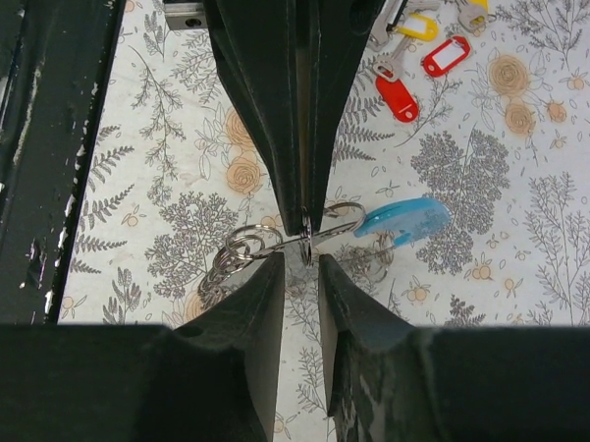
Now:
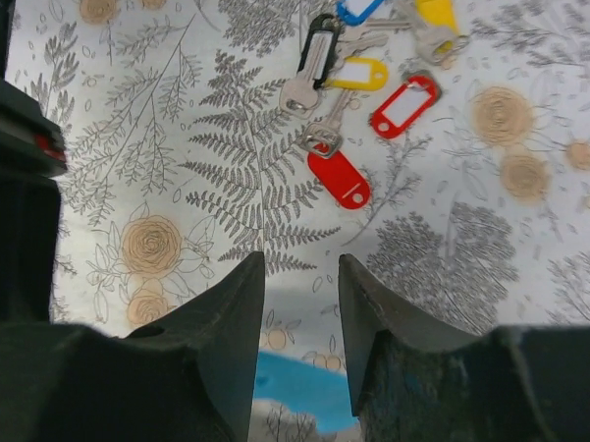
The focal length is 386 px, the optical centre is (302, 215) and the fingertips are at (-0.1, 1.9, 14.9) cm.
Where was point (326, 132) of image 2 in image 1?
[391, 64]
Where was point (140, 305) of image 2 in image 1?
[238, 170]
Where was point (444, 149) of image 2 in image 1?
[469, 91]
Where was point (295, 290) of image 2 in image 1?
[358, 173]
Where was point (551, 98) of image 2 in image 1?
[541, 70]
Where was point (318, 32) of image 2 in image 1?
out of view
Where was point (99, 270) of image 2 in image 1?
[205, 138]
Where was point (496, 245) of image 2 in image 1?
[497, 162]
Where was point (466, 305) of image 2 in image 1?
[475, 200]
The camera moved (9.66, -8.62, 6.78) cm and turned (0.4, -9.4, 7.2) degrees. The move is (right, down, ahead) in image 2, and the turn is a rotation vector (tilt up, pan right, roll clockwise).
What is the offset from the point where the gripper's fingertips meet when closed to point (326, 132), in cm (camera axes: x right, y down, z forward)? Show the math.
In image 1: (391, 64)
Lens distortion: small
With the camera's turn undone = (391, 64) rotated by (-0.4, 9.4, -7.2) degrees = (439, 45)
Parallax in x = 439 - 326 = 113 px
Pixels from centre = 439 - 302 = 137 px
Depth = (focal length × move right - pixels from centre × move ahead) / parallax = (386 × 9.66 - 137 × 6.78) / 113 = (3728.76 - 928.86) / 113 = 2799.9 / 113 = 24.8 cm
Right of the camera = (x - centre x) × depth / focal length = (326 - 302) × 24.8 / 386 = 1.5 cm
Down from the camera = (y - centre y) × depth / focal length = (132 - 215) × 24.8 / 386 = -5.3 cm
Offset = (right, down, depth) - fingertips = (1.5, -5.3, 24.8) - (-0.1, 1.9, 14.9) = (1.6, -7.2, 9.9) cm
Between the fingers? no
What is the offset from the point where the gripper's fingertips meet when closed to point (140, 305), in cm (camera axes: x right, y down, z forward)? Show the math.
In image 1: (238, 170)
Lens distortion: small
With the camera's turn undone = (238, 170) rotated by (-0.4, 9.4, -7.2) degrees = (297, 178)
Parallax in x = 297 - 140 = 157 px
Pixels from centre = 297 - 302 = -5 px
Depth = (focal length × move right - pixels from centre × move ahead) / parallax = (386 × 9.66 - (-5) × 6.78) / 157 = (3728.76 - (-33.9)) / 157 = 3762.66 / 157 = 24.0 cm
Right of the camera = (x - centre x) × depth / focal length = (140 - 302) × 24.0 / 386 = -10.1 cm
Down from the camera = (y - centre y) × depth / focal length = (305 - 215) × 24.0 / 386 = 5.6 cm
Offset = (right, down, depth) - fingertips = (-10.1, 5.6, 24.0) - (-0.1, 1.9, 14.9) = (-10.0, 3.7, 9.1) cm
Between the fingers? no
